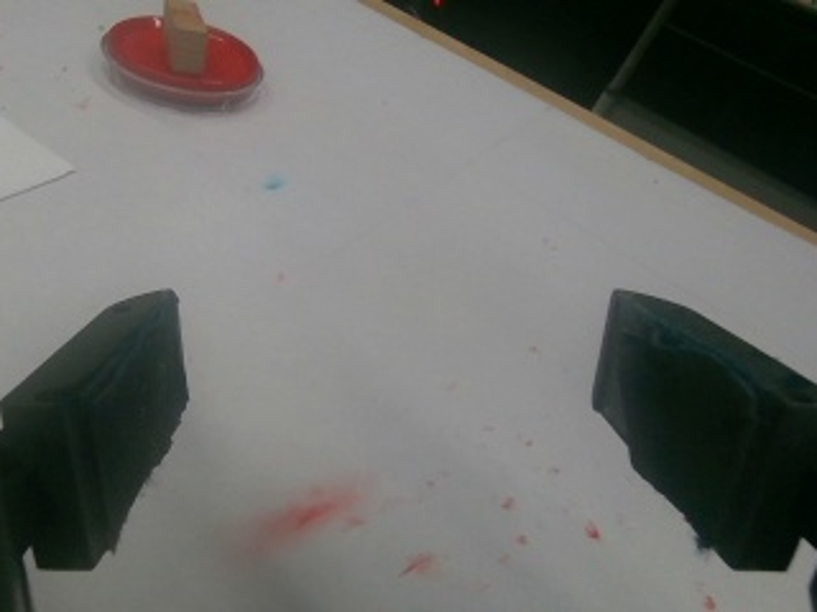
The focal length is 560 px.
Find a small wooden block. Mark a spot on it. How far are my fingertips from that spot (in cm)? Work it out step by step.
Where the fingertips would meet: at (389, 348), depth ≈ 11.2 cm
Small wooden block: at (187, 44), depth ≈ 26.4 cm
Ahead = object depth - fingertip depth = 26.4 - 11.2 = 15.2 cm
Right of the fingertips ≈ -8.4 cm
Down from the fingertips ≈ -13.4 cm
Straight-line distance = √(ahead² + right² + down²) = √(15.2² + (-8.4)² + (-13.4)²) = 21.9 cm
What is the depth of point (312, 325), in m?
0.195
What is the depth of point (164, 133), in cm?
25.1
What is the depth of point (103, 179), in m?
0.217
